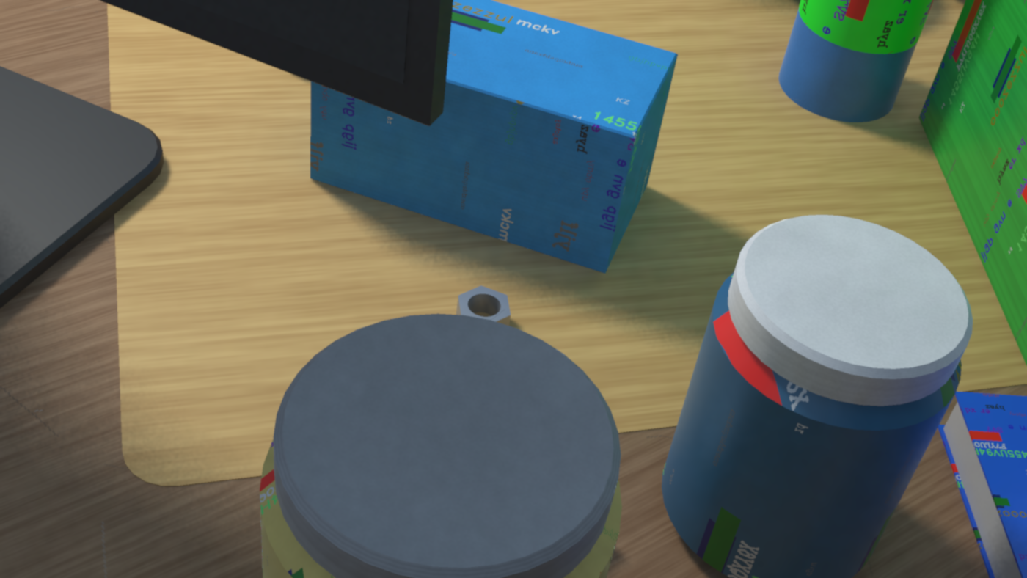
Prompt: Tell me the distance between the camera and the jar at pixel 813,397. (in cm) Leave out the unit.
Response: 35.7

Prompt: Estimate the distance from the camera to the box at pixel 513,134. (in cm) Leave out the unit.
Response: 49.5

Prompt: Please compute the straight-line distance between the box at pixel 513,134 and point 986,560. (in cm) Leave out the unit.
Response: 23.2

Prompt: depth from camera for point 898,439
(in cm) Leave out the unit.
Response: 36.2

